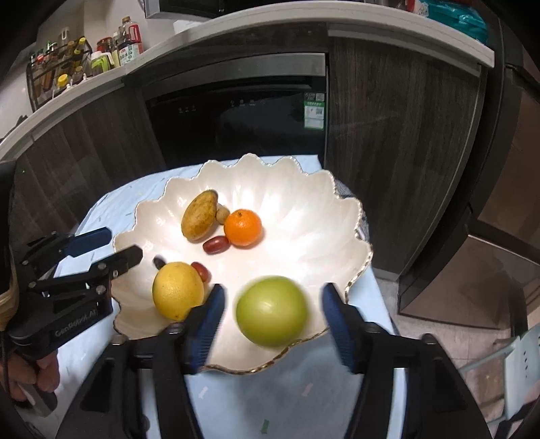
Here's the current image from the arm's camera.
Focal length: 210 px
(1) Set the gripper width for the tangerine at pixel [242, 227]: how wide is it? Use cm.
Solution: 4 cm
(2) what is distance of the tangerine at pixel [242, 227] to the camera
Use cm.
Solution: 24 cm
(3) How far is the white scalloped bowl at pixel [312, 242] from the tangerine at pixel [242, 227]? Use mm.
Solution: 83 mm
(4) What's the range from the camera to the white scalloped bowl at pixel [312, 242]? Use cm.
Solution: 24 cm
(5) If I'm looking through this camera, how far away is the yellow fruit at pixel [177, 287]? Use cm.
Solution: 17 cm
